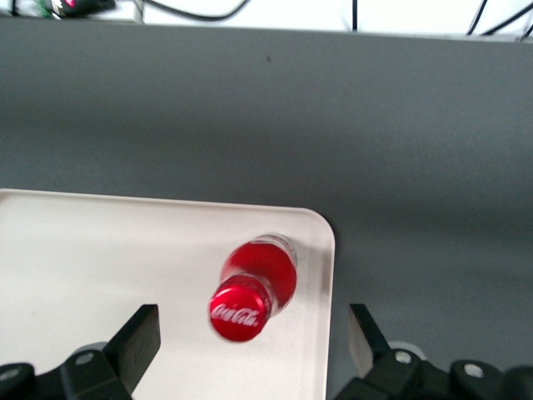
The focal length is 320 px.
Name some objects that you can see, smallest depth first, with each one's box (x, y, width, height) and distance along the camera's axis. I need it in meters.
- red coca-cola bottle: [210, 234, 86, 108]; 0.168 m
- white plastic tray: [0, 190, 334, 210]; 0.342 m

